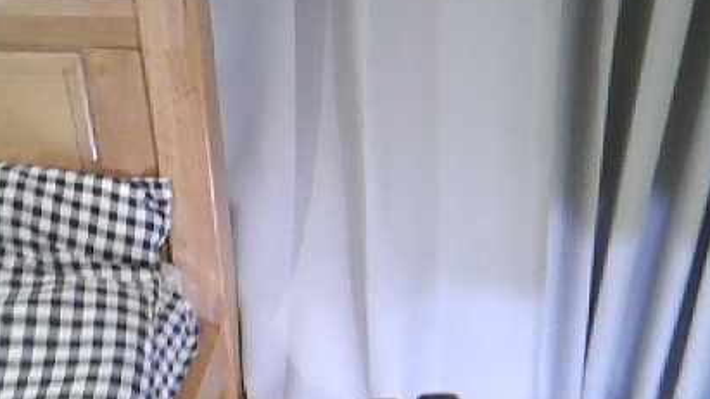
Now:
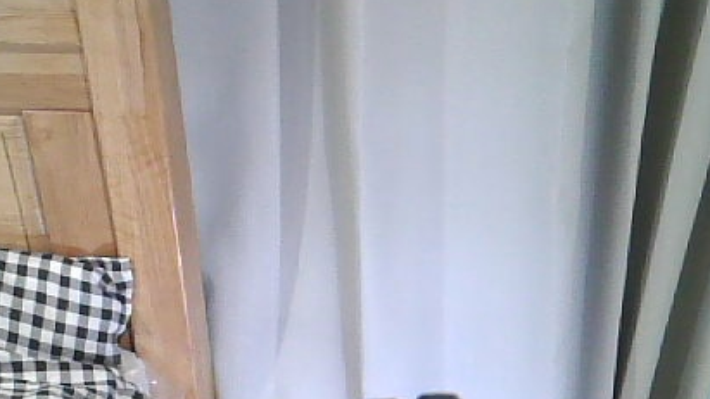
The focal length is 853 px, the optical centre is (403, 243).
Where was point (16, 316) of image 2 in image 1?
[74, 225]
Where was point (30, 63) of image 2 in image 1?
[89, 7]
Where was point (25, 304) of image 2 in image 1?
[81, 215]
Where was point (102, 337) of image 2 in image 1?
[146, 245]
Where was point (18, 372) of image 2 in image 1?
[76, 270]
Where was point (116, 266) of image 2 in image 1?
[157, 185]
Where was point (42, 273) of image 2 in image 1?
[95, 190]
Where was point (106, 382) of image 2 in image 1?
[150, 281]
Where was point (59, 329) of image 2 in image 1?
[110, 236]
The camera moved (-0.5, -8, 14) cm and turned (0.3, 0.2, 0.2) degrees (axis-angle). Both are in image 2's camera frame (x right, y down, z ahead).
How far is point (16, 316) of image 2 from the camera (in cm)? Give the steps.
In image 1: (74, 225)
Lens distortion: small
Without the rotation = (74, 225) rotated by (-0.3, -0.2, -0.2) degrees = (71, 231)
Shift in y = 231 - 316 = -85 px
Pixels from centre = 231 - 243 = -12 px
Depth = (focal length * move down - pixels from centre * move ahead) / shift = (853 * (-8) - (-12) * 14) / (-85) = (-6824 - (-168)) / (-85) = -6656 / (-85) = 78.3 cm
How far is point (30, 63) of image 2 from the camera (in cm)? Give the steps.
In image 1: (89, 7)
Lens distortion: small
Without the rotation = (89, 7) rotated by (-0.3, -0.2, -0.2) degrees = (85, 13)
Shift in x = 85 - 30 = 55 px
Pixels from centre = 85 - 403 = -318 px
Depth = (focal length * move right - pixels from centre * move ahead) / shift = (853 * (-0.5) - (-318) * 14) / 55 = (-426.5 - (-4452)) / 55 = 4025.5 / 55 = 73.2 cm
